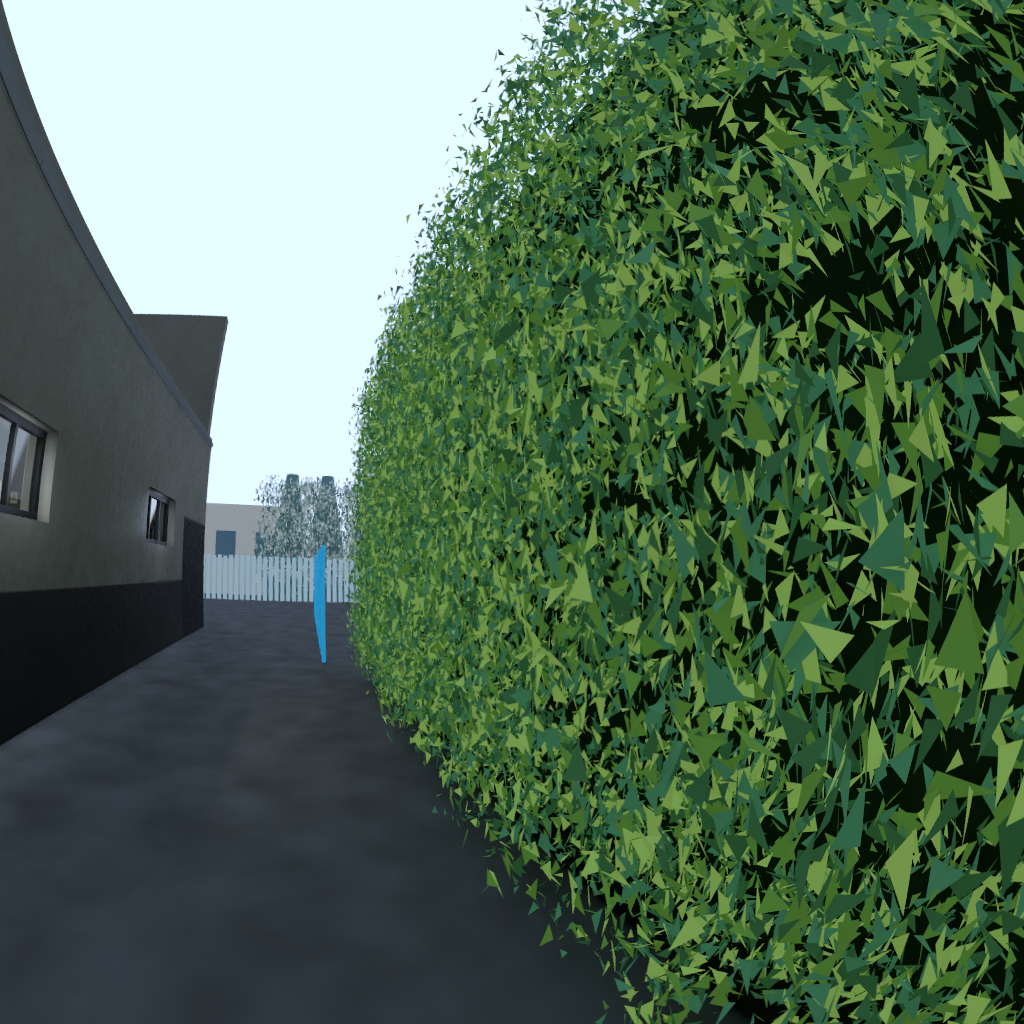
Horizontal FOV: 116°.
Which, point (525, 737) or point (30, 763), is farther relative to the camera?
point (30, 763)

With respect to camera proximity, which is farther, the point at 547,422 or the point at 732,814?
the point at 547,422

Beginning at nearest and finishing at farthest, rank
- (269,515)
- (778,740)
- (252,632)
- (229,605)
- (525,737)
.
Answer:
(778,740) < (525,737) < (252,632) < (229,605) < (269,515)

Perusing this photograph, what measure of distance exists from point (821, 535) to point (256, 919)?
1.534m

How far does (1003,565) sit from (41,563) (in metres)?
3.489

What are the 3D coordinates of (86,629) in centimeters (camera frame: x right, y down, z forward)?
(-291.7, 80.5, 255.0)

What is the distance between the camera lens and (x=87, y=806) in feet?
3.849

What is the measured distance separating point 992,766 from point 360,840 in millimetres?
1721

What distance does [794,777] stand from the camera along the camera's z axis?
65.7 centimetres

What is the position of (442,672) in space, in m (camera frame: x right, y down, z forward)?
(-0.307, 0.710, 2.153)

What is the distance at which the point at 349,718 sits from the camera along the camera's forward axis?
2.867 meters

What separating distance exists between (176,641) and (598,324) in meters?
6.105

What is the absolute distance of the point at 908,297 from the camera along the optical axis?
1.608 feet

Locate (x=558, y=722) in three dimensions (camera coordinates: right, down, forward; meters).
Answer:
(0.137, 0.620, 1.403)

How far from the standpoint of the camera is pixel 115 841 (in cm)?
103.5

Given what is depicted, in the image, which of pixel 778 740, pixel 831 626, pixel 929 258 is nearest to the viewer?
pixel 831 626

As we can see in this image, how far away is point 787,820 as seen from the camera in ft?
2.128

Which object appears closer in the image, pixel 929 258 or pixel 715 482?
pixel 929 258

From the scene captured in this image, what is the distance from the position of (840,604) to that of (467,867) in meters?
1.328

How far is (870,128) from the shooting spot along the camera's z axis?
1.010ft

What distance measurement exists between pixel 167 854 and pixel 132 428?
3632mm

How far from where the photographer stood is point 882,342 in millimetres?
502

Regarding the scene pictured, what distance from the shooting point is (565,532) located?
117.1 cm
